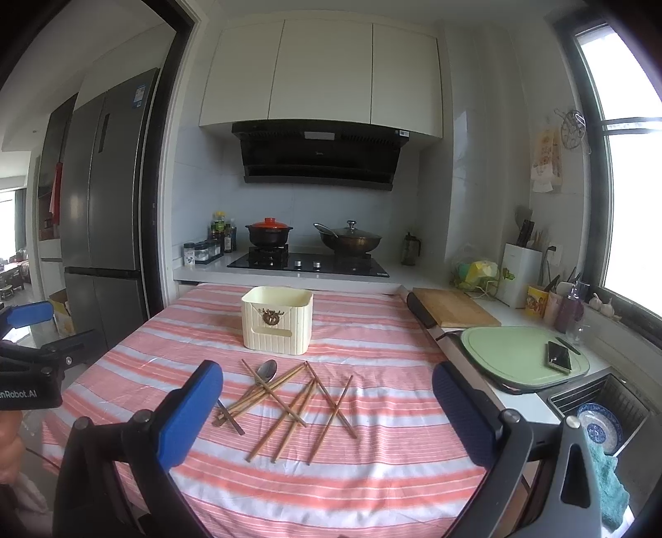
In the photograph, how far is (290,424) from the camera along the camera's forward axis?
1.238 ft

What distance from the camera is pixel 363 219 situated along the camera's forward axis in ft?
5.036

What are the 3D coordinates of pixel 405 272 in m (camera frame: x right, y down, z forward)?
(0.402, -0.068, 1.258)

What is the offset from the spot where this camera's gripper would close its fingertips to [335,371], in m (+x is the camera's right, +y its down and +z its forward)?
(0.019, 0.152, 0.411)

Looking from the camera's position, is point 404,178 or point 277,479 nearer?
point 277,479

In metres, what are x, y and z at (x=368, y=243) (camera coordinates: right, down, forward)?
(0.203, -0.203, 1.217)

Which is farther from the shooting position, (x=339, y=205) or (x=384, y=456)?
(x=339, y=205)

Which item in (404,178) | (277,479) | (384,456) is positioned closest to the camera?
(277,479)

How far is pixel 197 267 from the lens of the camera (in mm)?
1086

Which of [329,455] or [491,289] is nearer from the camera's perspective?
[329,455]

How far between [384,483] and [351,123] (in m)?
1.313

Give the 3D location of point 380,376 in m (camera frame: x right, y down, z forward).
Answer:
(0.119, 0.199, 0.524)

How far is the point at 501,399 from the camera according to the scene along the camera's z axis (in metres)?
0.343

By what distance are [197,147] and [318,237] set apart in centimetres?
90.8

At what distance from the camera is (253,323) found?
0.573 metres

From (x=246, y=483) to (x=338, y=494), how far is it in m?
0.122

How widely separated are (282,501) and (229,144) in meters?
1.757

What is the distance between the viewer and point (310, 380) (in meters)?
0.500

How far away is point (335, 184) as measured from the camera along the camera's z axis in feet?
4.627

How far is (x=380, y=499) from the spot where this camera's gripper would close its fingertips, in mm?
275

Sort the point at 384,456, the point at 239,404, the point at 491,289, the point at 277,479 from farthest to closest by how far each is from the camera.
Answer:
the point at 491,289, the point at 239,404, the point at 384,456, the point at 277,479

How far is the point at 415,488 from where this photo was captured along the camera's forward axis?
9.90 inches

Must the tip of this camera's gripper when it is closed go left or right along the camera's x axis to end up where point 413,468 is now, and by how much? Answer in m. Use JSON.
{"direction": "right", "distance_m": 0.127}

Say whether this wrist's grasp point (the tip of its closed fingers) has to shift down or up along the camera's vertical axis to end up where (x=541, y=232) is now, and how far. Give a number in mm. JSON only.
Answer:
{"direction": "up", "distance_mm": 255}

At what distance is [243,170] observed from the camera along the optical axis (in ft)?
4.728

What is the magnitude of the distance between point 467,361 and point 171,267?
1.172 meters

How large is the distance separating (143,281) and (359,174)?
4.201 ft
